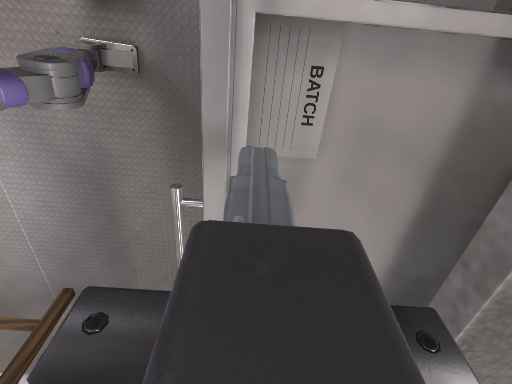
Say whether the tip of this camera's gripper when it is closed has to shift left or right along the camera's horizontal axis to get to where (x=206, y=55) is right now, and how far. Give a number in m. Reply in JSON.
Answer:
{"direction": "left", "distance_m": 0.029}

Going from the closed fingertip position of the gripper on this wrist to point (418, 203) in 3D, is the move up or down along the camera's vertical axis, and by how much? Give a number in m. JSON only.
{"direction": "down", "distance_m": 0.033}

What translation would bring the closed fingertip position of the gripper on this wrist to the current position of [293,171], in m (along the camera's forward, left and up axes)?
(0.145, -0.041, 0.004)

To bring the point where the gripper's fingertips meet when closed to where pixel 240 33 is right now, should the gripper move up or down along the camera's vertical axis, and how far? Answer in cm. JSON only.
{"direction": "up", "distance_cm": 8.3}

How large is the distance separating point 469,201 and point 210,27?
1.140ft

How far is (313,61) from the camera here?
25.0 cm

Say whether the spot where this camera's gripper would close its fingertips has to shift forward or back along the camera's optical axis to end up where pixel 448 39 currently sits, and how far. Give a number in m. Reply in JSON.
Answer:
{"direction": "forward", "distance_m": 0.075}

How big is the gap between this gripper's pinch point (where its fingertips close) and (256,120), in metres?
0.123

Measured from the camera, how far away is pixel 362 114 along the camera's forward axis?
0.278 meters

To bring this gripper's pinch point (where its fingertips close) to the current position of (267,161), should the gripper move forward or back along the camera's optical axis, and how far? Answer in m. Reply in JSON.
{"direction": "back", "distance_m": 0.021}

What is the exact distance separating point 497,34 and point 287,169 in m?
0.194

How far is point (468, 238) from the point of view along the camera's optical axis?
1.195ft

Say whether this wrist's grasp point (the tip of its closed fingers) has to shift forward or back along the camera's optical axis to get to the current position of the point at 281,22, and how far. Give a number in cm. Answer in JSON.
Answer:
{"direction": "forward", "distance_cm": 6.7}

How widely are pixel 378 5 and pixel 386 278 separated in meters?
0.354

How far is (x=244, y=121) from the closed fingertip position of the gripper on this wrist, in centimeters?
5.6

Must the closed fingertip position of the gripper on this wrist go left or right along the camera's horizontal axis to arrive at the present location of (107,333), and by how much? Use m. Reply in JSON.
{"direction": "left", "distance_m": 0.029}

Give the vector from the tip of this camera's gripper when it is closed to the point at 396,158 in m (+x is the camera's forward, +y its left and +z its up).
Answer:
(0.136, -0.152, 0.017)

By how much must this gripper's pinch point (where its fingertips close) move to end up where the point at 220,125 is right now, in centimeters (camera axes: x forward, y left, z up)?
(1.5, 2.4, 2.4)

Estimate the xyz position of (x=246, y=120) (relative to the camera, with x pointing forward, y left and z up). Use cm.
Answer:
(21.1, 0.7, 5.4)

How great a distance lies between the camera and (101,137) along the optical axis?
1061 millimetres
